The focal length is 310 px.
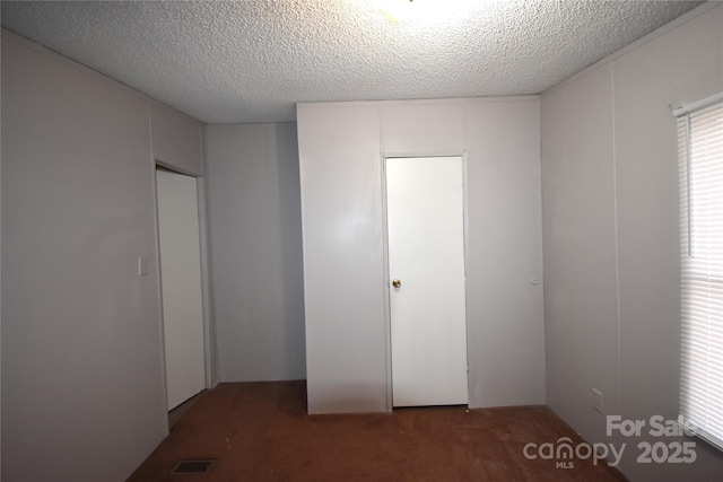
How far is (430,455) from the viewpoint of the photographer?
6.76ft

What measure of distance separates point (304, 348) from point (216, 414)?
0.93m

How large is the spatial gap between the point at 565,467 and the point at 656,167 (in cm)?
186

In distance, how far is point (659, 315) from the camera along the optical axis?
1.62m

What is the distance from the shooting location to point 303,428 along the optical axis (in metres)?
2.39

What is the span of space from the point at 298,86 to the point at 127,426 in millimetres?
2534

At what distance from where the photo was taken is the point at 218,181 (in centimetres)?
311

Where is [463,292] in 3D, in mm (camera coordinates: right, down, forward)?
(849, 431, 2562)

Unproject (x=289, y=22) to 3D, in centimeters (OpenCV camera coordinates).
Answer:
(-35, -106, 149)

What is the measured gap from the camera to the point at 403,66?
196 cm

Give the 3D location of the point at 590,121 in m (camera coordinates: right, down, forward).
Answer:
(1.50, -0.79, 2.03)

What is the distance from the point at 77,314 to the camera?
168 centimetres

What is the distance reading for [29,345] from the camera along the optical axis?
145cm

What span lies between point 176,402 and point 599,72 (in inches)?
159

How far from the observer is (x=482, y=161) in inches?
99.9

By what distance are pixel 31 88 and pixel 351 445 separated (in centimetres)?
277

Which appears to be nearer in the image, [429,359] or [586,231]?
[586,231]

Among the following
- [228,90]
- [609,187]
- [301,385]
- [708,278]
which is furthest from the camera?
[301,385]

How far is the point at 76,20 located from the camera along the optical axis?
142 centimetres

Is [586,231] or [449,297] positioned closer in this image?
[586,231]

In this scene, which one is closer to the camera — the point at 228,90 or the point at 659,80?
the point at 659,80

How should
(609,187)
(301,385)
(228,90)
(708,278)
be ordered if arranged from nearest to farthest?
1. (708,278)
2. (609,187)
3. (228,90)
4. (301,385)

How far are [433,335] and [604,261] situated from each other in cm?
131
